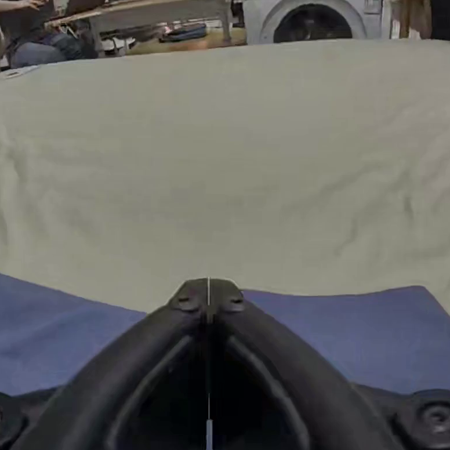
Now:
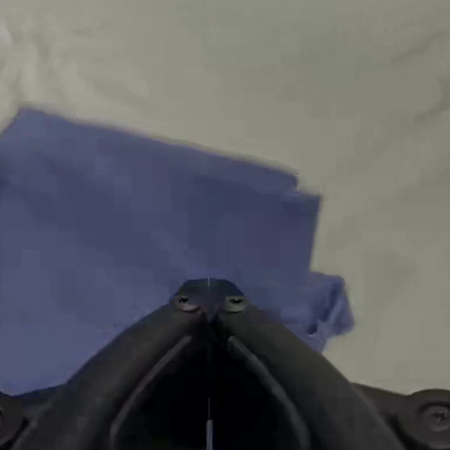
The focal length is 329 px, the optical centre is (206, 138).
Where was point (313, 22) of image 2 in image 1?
[248, 163]
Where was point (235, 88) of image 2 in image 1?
[180, 224]
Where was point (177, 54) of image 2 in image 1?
[136, 190]
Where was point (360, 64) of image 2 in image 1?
[281, 202]
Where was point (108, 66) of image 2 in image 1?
[79, 194]
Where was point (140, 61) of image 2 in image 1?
[106, 193]
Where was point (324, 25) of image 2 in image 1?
[257, 166]
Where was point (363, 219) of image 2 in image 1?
hidden
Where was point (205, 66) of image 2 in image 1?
[158, 203]
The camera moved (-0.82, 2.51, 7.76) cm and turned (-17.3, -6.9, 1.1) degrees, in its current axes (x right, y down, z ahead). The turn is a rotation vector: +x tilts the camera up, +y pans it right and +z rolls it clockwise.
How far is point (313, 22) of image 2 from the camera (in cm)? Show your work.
Match in image 1: (248, 163)
Lens distortion: too large to triangulate
Depth ≈ 30.0 cm
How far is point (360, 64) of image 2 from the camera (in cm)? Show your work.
Match in image 1: (281, 202)
Lens distortion: too large to triangulate
Depth ≈ 24.2 cm
